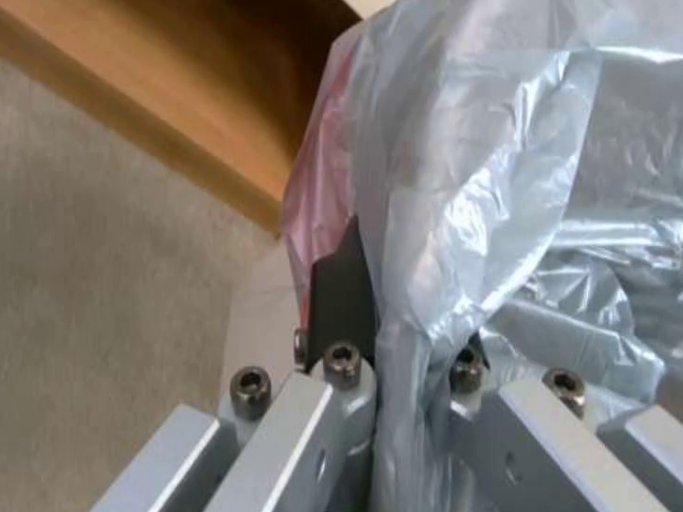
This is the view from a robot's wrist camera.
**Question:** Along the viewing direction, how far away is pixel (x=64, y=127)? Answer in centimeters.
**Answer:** ~46.1 cm.

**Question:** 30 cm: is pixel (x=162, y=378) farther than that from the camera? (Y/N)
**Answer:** Y.

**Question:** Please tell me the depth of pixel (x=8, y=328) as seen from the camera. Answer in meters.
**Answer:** ~0.385 m.

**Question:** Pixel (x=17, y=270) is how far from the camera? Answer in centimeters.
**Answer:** ~40.1 cm.

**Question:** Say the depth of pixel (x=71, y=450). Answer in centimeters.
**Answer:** ~38.5 cm.

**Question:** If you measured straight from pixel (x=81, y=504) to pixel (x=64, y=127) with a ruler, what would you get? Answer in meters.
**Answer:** ~0.275 m.

